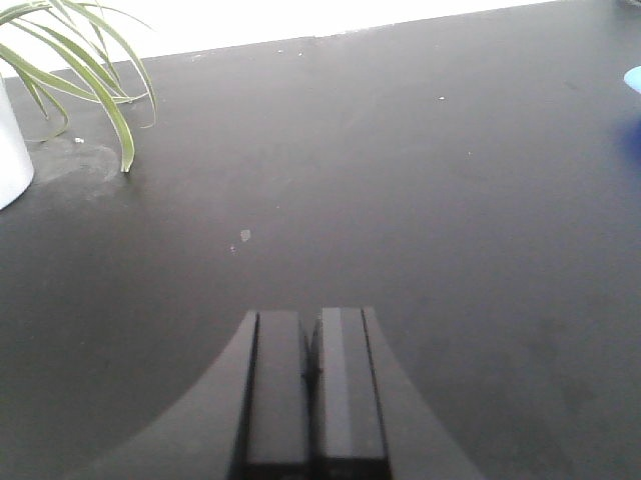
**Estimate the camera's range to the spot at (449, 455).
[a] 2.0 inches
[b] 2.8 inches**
b

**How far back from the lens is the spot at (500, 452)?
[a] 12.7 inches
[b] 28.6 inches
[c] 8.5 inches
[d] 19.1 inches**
c

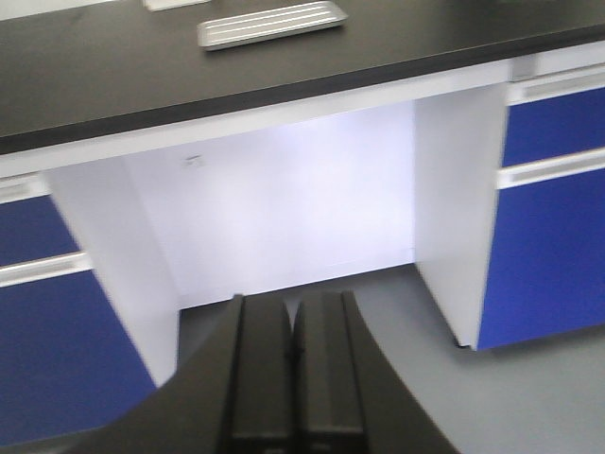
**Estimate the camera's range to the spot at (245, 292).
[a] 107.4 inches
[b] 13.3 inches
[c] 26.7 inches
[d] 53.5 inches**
d

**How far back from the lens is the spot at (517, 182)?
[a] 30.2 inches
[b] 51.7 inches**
a

